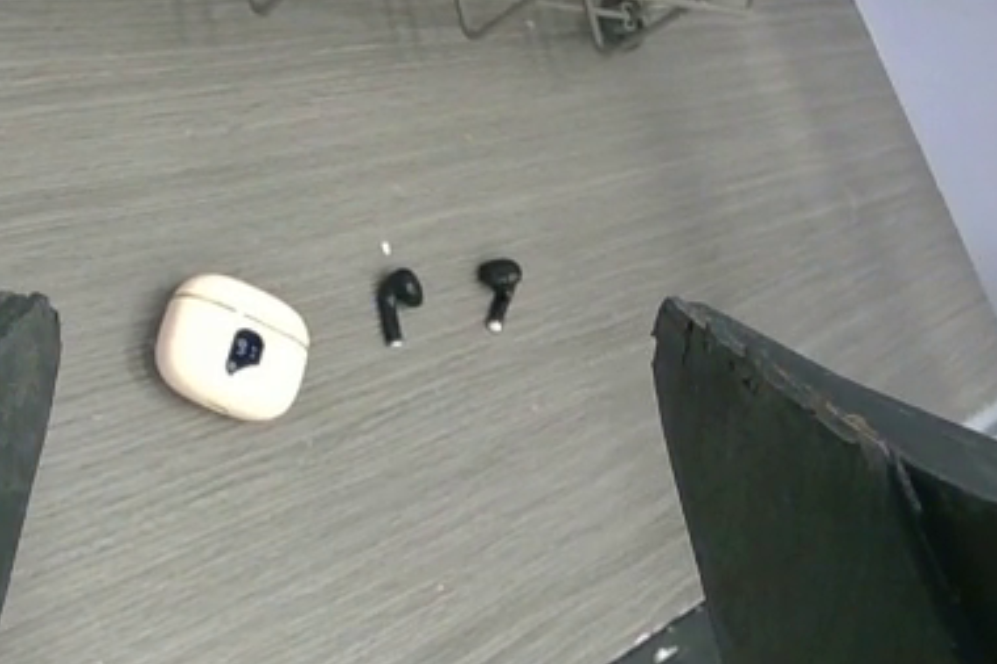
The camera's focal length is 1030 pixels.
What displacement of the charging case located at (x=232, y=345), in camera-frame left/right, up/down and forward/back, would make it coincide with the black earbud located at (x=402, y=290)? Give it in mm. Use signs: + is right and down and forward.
(59, -12, 67)
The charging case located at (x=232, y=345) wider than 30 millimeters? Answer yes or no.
yes
